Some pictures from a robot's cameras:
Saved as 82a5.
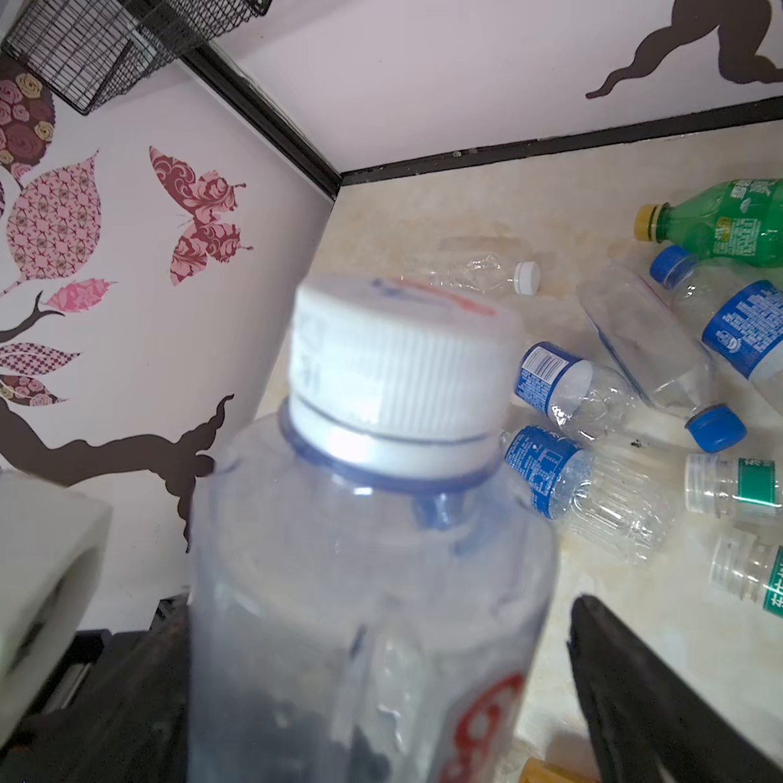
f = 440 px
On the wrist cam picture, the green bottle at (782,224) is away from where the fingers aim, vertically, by 3.5 cm up.
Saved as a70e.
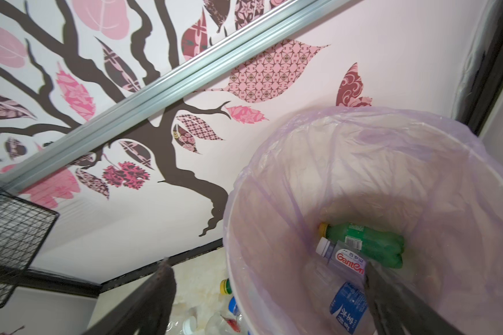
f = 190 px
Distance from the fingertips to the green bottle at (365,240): 35.3 cm.
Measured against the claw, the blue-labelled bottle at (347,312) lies right.
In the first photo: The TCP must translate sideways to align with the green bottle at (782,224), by 28.4 cm right.
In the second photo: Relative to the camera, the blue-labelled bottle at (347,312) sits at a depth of 32.7 cm.
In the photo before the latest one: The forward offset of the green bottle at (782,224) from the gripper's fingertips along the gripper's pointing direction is 25.6 cm.
